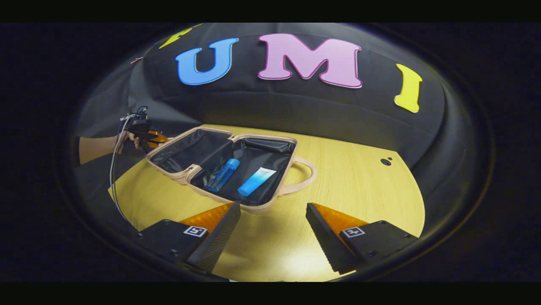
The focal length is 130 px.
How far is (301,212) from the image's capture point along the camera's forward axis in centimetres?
27.4

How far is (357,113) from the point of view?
0.384m

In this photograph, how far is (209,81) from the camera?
41.7 cm

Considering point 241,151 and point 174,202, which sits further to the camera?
point 241,151

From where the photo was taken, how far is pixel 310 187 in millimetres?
338

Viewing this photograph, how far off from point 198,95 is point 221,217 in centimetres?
68.9

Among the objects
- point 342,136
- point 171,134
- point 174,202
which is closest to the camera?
point 174,202

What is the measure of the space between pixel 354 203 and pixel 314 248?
18.1 cm

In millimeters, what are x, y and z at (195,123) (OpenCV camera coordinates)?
(-489, -286, 676)

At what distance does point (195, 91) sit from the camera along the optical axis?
18.52 inches

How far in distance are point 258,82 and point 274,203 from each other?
48.1cm

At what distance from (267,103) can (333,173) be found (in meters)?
0.400

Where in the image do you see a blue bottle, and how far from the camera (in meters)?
(223,174), 0.356 meters

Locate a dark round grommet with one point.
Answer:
[385,161]

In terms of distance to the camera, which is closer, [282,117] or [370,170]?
[370,170]

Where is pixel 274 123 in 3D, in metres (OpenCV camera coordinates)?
(0.017, -0.203, 0.565)

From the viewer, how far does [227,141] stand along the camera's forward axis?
414 millimetres

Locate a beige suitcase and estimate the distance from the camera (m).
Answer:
[198, 169], 0.308 m

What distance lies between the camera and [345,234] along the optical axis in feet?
0.205

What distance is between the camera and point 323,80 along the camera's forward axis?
32.3 cm

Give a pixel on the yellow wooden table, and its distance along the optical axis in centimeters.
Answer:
(359, 190), 31.4 centimeters
